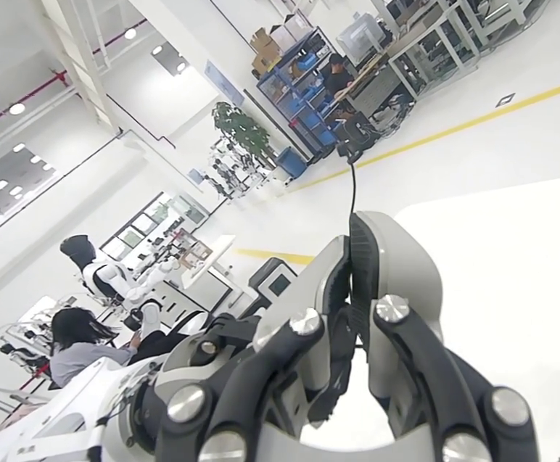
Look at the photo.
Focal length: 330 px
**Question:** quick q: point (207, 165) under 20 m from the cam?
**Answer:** Yep.

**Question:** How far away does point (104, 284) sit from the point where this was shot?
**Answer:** 2.76 m.

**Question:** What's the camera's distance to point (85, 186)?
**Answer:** 6.86 m.

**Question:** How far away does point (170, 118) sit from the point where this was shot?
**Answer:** 6.88 m.

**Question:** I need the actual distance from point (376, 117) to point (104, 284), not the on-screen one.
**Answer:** 3.52 m.

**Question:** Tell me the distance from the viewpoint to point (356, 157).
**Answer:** 4.11 m.

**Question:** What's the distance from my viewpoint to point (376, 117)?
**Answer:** 4.16 m.

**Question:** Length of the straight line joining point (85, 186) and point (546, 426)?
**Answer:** 7.62 m.

